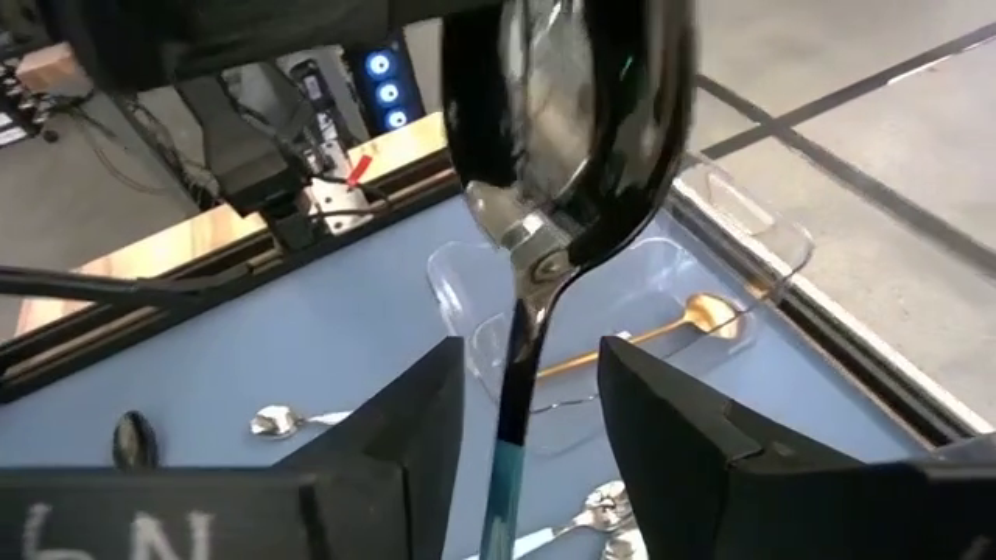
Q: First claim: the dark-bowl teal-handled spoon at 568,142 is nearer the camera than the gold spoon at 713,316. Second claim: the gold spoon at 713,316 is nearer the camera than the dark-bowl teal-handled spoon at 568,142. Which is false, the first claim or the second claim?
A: the second claim
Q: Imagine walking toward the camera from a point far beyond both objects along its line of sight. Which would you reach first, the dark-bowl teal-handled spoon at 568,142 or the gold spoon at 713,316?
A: the gold spoon
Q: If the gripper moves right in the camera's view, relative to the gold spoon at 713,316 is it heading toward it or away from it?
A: toward it
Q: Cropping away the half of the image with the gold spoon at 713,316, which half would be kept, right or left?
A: left
